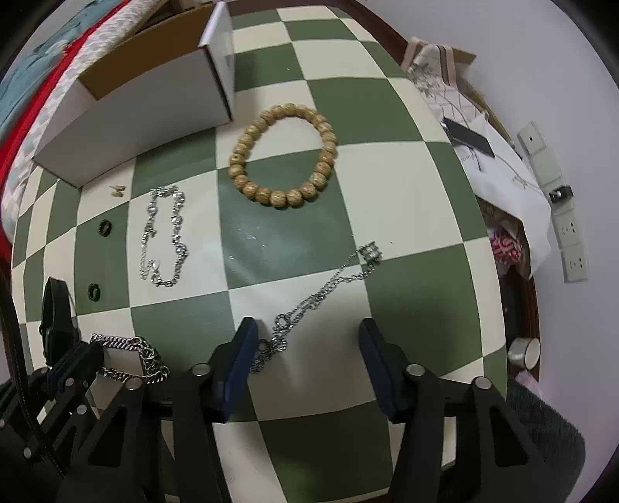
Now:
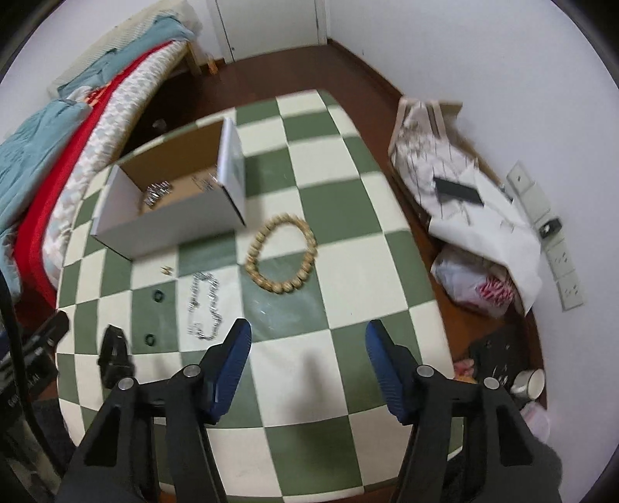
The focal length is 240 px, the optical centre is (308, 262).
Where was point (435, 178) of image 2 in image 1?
[446, 119]
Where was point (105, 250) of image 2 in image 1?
[55, 184]
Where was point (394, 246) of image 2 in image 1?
[439, 160]
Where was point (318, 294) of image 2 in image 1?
[341, 211]
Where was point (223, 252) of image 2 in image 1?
[197, 156]
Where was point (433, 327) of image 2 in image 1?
[489, 271]
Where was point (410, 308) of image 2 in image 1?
[465, 243]
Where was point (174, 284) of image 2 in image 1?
[126, 208]
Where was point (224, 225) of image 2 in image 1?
[201, 121]
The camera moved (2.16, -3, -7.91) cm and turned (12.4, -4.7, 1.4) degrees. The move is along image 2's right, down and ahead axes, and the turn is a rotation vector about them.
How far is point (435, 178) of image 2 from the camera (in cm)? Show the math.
Same point in image 1: (446, 119)
Lens distortion: too large to triangulate
Depth: about 54.4 cm
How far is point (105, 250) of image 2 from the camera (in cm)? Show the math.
Same point in image 1: (55, 184)
Lens distortion: too large to triangulate
Depth: about 26.8 cm
